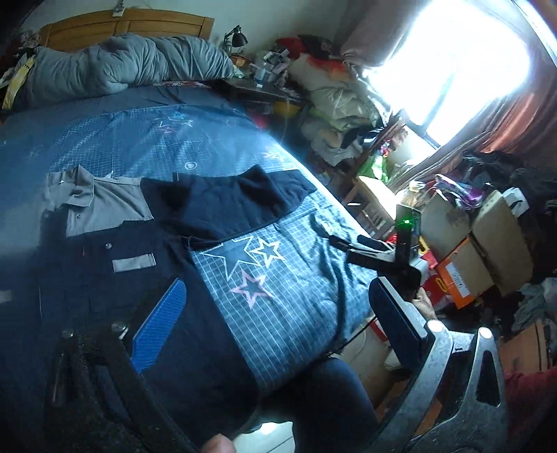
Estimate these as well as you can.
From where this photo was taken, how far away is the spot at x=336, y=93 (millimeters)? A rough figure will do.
About 1227 mm
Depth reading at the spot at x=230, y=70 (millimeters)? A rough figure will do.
About 1136 mm
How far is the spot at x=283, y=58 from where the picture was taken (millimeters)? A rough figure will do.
About 1400 mm
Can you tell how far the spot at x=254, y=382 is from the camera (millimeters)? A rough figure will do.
About 238 mm
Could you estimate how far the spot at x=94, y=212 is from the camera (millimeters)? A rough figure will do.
About 299 mm
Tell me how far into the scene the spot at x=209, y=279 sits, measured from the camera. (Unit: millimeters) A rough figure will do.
About 333 mm
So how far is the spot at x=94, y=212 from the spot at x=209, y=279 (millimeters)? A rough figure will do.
About 269 mm
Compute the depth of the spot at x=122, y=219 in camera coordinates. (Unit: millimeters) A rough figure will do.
About 317 mm
